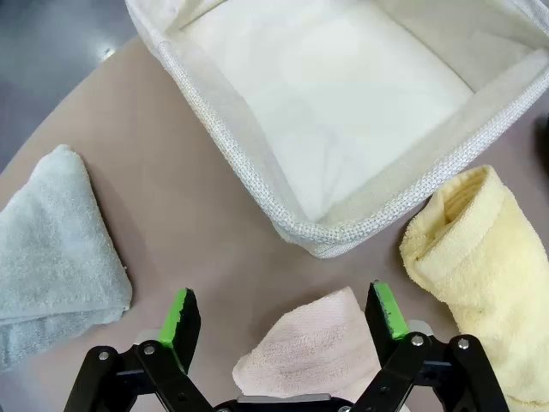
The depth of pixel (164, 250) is 260 mm.
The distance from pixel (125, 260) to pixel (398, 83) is 293 mm.
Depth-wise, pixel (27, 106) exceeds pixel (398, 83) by 1221 mm.
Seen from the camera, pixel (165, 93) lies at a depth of 277 mm.
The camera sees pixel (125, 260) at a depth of 265 mm.
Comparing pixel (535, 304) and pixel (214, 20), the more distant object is pixel (214, 20).
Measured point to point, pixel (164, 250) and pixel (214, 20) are 231 mm apart.
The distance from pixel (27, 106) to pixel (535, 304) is 2298 mm.
